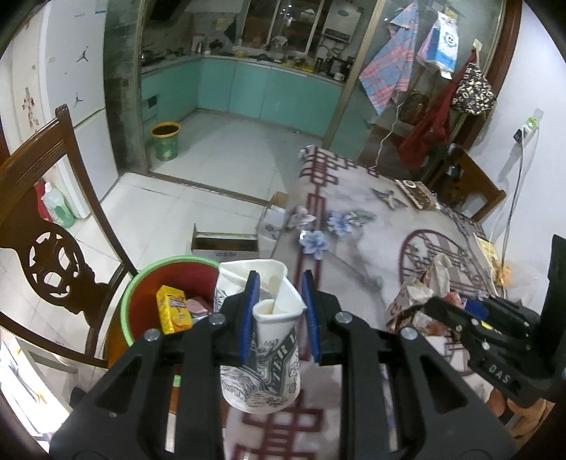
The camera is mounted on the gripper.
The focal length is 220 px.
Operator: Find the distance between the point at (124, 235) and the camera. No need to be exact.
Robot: The camera is 107 cm from the point at (124, 235).
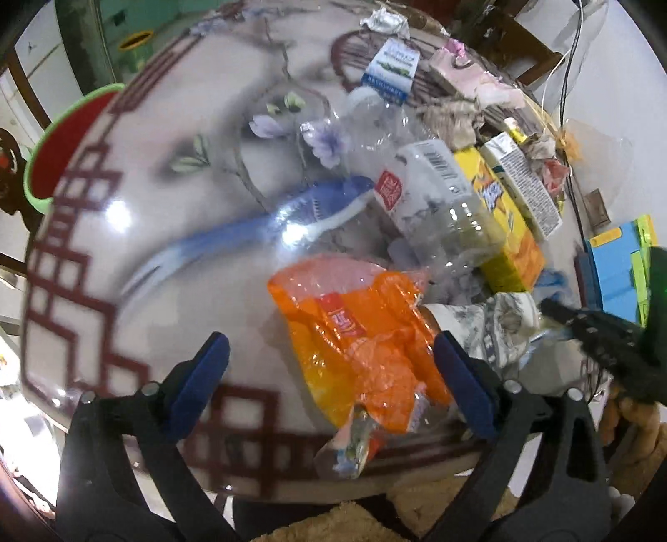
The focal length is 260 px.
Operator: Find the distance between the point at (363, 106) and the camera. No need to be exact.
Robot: The camera is 19 cm from the point at (363, 106).
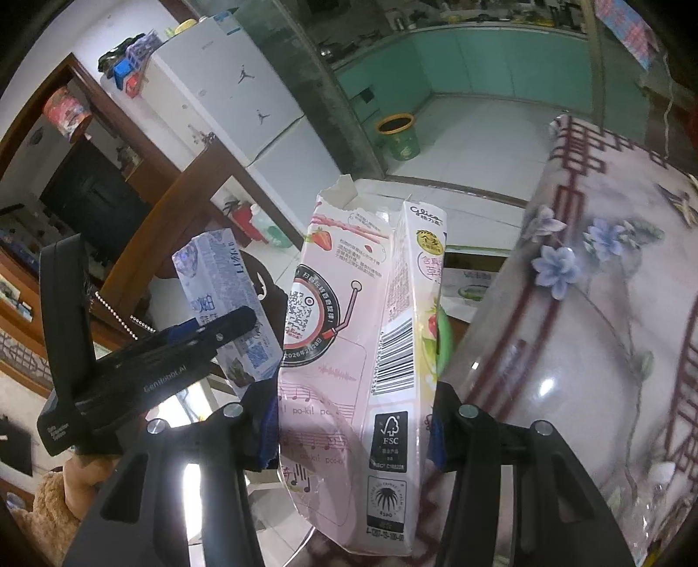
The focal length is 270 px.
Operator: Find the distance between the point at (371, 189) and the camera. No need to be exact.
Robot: The camera is 161 cm from the point at (371, 189).
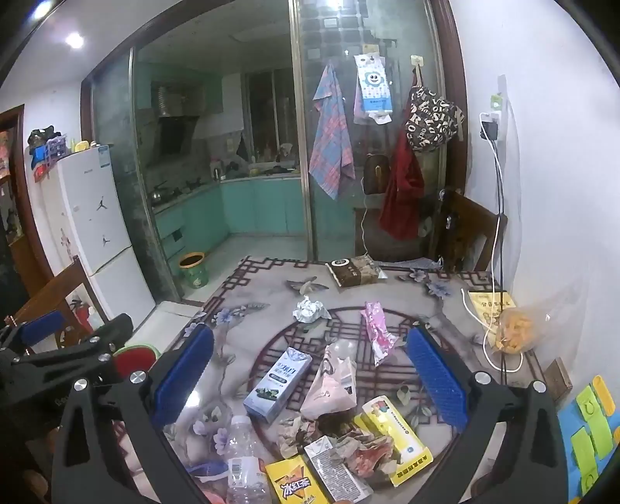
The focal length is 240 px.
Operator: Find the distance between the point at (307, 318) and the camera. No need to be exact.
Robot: The camera is 53 cm from the point at (307, 318).
